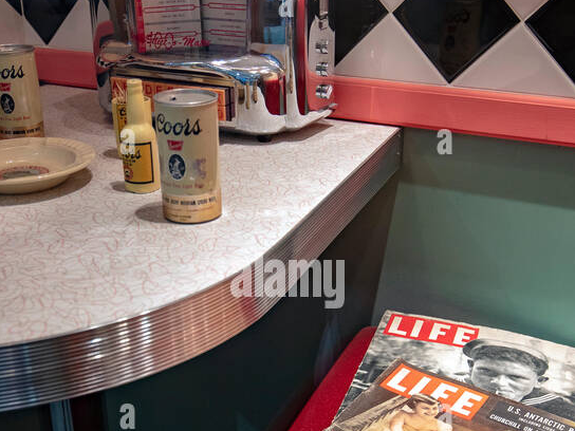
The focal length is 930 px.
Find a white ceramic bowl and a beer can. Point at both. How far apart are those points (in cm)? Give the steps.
White ceramic bowl: at (18, 163), depth ≈ 98.6 cm
Beer can: at (189, 153), depth ≈ 81.8 cm
Offset across the image ≈ 19.9 cm
Depth offset = 98.6 − 81.8 = 16.8 cm
Distance = √(offset across the image² + depth offset²) = √(19.9² + 16.8²) = 26.0 cm
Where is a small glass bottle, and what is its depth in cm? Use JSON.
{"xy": [137, 143], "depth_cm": 90.4}
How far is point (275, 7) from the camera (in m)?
1.026
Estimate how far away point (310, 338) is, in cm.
133.8
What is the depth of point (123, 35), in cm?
111.9
